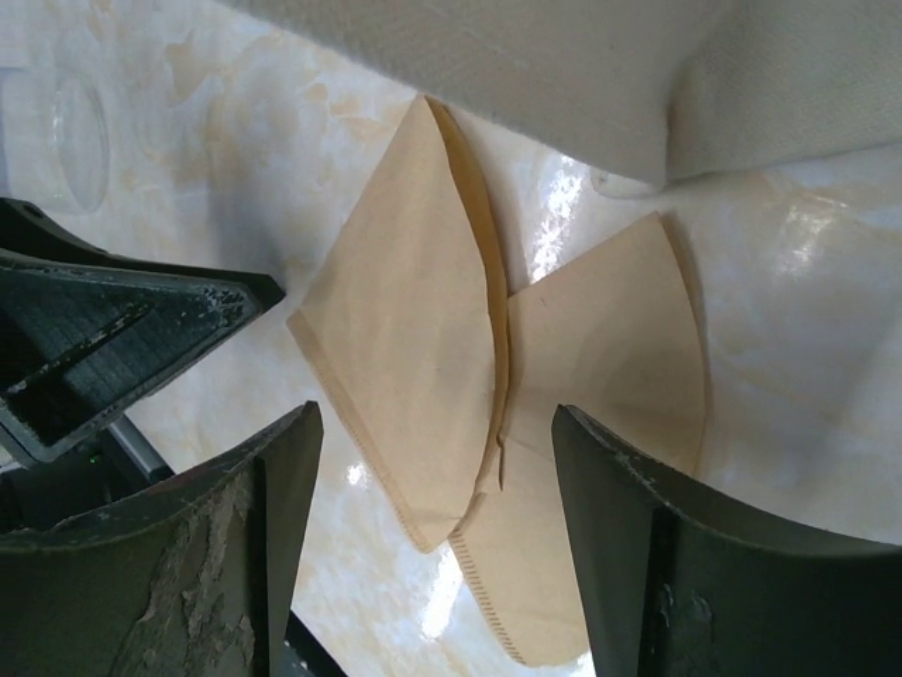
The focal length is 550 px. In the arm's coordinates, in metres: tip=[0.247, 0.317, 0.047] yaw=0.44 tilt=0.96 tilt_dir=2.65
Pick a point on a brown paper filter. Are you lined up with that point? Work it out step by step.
Brown paper filter: at (399, 327)
Where the gripper would land if it went straight down: (496, 398)
Offset right in the picture: about -0.045 m
Offset up in the picture: about 0.017 m
Picture right, in the arm's axes = (cos(yaw), sin(yaw)) = (cos(0.44), sin(0.44)) = (0.905, 0.426)
Picture up, in the arm's axes = (-sin(yaw), cos(yaw)) = (-0.426, 0.905)
Move = offset right * picture right + offset up * picture up = -0.045 * (0.905, 0.426) + 0.017 * (-0.426, 0.905) = (-0.048, -0.004) m
Goal = tip + move = (0.247, 0.317) + (-0.048, -0.004) = (0.199, 0.313) m
Length of the move = sqrt((-0.048)^2 + (-0.004)^2) = 0.048 m
Lined up (within 0.02 m)? 0.048 >= 0.02, so no
